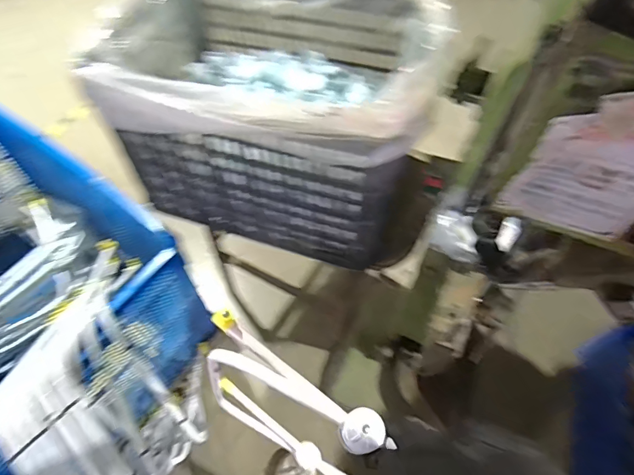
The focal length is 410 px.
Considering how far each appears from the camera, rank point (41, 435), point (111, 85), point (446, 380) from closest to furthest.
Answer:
point (111, 85), point (41, 435), point (446, 380)

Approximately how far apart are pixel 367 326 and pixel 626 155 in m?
1.278

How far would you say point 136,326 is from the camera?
1.025 meters

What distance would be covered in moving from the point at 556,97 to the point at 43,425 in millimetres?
988

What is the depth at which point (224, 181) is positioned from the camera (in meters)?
0.807

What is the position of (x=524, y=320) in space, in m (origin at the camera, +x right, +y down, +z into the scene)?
(0.816, 0.328, 1.685)

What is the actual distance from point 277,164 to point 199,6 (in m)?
0.544

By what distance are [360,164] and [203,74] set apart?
0.590 m

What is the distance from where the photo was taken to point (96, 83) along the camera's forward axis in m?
0.653

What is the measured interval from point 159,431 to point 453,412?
0.995 m

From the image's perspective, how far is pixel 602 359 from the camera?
1275mm

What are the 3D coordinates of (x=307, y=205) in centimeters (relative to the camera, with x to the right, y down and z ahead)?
(-1.9, -6.2, 78.5)

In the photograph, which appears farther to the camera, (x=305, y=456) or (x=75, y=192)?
(x=75, y=192)

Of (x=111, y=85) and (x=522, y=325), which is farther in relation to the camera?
(x=522, y=325)

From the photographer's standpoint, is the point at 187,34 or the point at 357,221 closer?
the point at 357,221

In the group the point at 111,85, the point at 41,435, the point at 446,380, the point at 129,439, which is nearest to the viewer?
the point at 111,85

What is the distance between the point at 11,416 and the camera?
76.5cm

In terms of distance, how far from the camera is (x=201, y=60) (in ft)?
3.339

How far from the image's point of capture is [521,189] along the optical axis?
27.7 centimetres

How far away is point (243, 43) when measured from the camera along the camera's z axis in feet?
3.406

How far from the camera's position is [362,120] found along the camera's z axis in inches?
22.62

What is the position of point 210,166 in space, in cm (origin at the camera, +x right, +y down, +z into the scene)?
(-21.2, -14.2, 79.8)

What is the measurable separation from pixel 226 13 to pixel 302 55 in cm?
20.8
